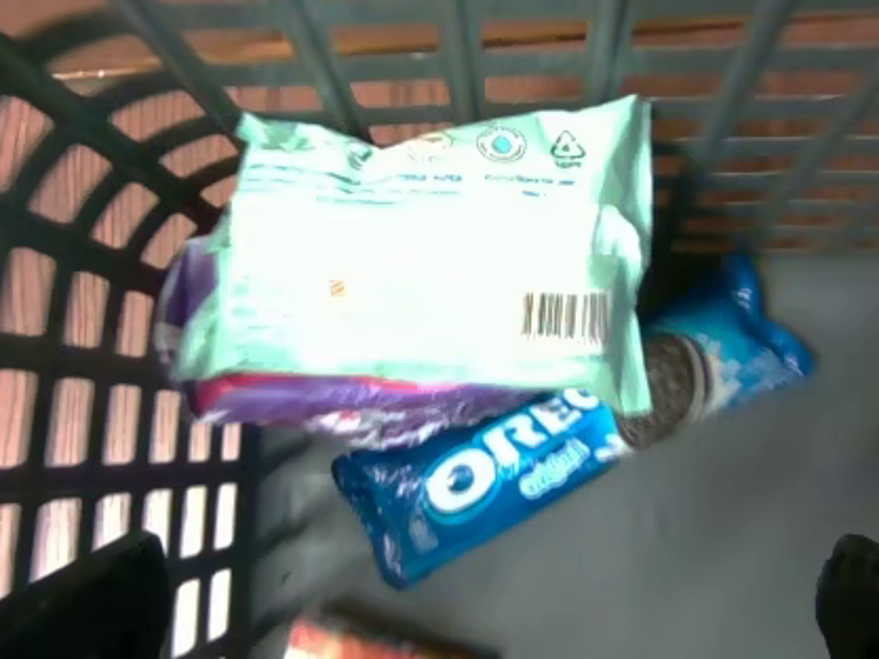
Euclidean distance to the blue biscuit packet located at (439, 495) from fingertips - 0.185 metres
